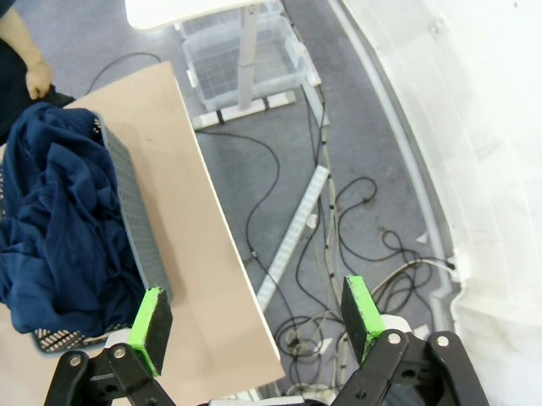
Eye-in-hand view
nearer the camera? the spot at (94, 179) or the spot at (458, 248) The spot at (94, 179).
Looking at this photo, what's the depth of the spot at (338, 345)? 1.34m.
Estimate the camera's range to the spot at (63, 114). 0.32m.
Which sits closer to the camera, the spot at (199, 136) or the spot at (145, 90), in this frame? The spot at (145, 90).
Where along the depth axis is the spot at (392, 313), counting from the camera? 1.37m.
Tell me how far it is between the spot at (392, 313) and the spot at (94, 179). 1.42m.
Find the distance between the spot at (145, 90) and the spot at (199, 136). 0.90m.
